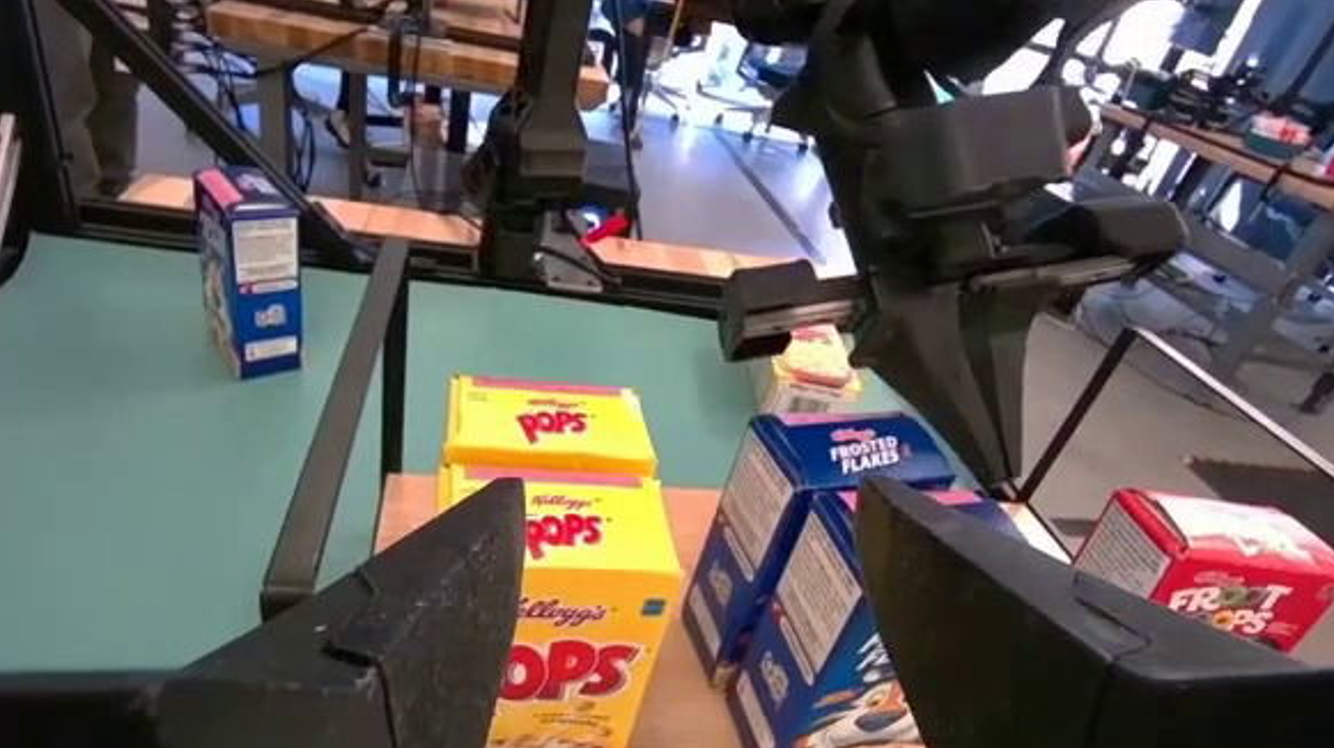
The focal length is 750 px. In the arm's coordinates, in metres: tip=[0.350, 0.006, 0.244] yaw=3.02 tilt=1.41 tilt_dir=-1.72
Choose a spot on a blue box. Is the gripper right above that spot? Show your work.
Blue box: at (246, 214)
Where the gripper would land: below the image
Error right in the image ≈ -0.232 m
Error up in the image ≈ 0.354 m
Image right, in the arm's axes = (cos(yaw), sin(yaw)) = (cos(3.02), sin(3.02)) = (-0.993, 0.121)
Image up, in the arm's axes = (-sin(yaw), cos(yaw)) = (-0.121, -0.993)
Move = error right · image right + error up · image up = -0.232 · (-0.993, 0.121) + 0.354 · (-0.121, -0.993) = (0.188, -0.380) m
Target = tip + move = (0.350, 0.006) + (0.188, -0.380) = (0.538, -0.374) m
Distance to move = √(0.188² + (-0.380)²) = 0.424 m
Lined up (within 0.02 m)? 0.424 ≥ 0.02, so no
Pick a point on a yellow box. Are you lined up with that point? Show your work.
Yellow box: at (529, 425)
Where the gripper would land: below the image
Error right in the image ≈ -0.035 m
Error up in the image ≈ 0.128 m
Image right, in the arm's axes = (cos(yaw), sin(yaw)) = (cos(3.02), sin(3.02)) = (-0.993, 0.121)
Image up, in the arm's axes = (-sin(yaw), cos(yaw)) = (-0.121, -0.993)
Move = error right · image right + error up · image up = -0.035 · (-0.993, 0.121) + 0.128 · (-0.121, -0.993) = (0.019, -0.131) m
Target = tip + move = (0.350, 0.006) + (0.019, -0.131) = (0.369, -0.125) m
Distance to move = √(0.019² + (-0.131)²) = 0.132 m
Lined up (within 0.02 m)? 0.132 ≥ 0.02, so no
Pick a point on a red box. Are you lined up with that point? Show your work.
Red box: at (1222, 558)
Where the gripper would land: below the image
Error right in the image ≈ 0.222 m
Error up in the image ≈ 0.120 m
Image right, in the arm's axes = (cos(yaw), sin(yaw)) = (cos(3.02), sin(3.02)) = (-0.993, 0.121)
Image up, in the arm's axes = (-sin(yaw), cos(yaw)) = (-0.121, -0.993)
Move = error right · image right + error up · image up = 0.222 · (-0.993, 0.121) + 0.120 · (-0.121, -0.993) = (-0.235, -0.092) m
Target = tip + move = (0.350, 0.006) + (-0.235, -0.092) = (0.115, -0.086) m
Distance to move = √((-0.235)² + (-0.092)²) = 0.252 m
Lined up (within 0.02 m)? 0.252 ≥ 0.02, so no
